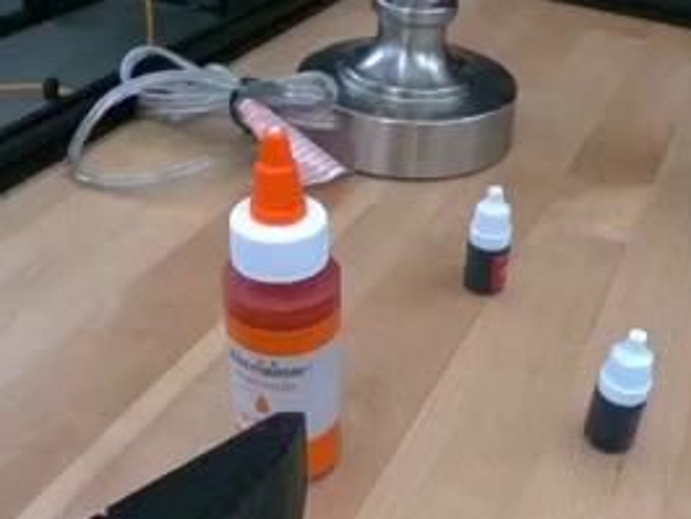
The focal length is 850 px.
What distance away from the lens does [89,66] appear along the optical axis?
2892 mm

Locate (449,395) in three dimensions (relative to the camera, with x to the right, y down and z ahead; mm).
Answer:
(41, 52, 321)

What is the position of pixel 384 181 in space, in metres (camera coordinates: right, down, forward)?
(0.022, -0.041, 0.457)

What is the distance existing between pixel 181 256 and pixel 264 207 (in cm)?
16.9

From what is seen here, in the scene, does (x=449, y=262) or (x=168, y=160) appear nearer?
(x=449, y=262)

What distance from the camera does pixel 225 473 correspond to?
0.276 feet

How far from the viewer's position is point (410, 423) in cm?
30.8

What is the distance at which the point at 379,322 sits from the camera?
1.174 feet

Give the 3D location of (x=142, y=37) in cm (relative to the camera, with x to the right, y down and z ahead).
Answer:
(-71.0, -78.4, 315.5)

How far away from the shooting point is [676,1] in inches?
27.70

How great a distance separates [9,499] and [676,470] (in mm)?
226

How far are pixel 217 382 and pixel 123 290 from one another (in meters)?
0.07

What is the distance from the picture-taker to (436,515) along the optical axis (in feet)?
0.90

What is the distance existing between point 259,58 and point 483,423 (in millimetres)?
361

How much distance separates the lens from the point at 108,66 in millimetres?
2898

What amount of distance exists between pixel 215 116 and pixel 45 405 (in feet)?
0.70

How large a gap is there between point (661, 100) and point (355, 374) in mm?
349

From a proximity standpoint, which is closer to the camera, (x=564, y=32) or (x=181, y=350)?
(x=181, y=350)

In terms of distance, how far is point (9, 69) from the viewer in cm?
286.1

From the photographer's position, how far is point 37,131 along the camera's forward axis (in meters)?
0.45

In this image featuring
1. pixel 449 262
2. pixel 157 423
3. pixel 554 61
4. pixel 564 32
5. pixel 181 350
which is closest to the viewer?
pixel 157 423

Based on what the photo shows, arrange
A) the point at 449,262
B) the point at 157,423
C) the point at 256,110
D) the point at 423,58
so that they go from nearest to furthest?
the point at 157,423, the point at 449,262, the point at 256,110, the point at 423,58
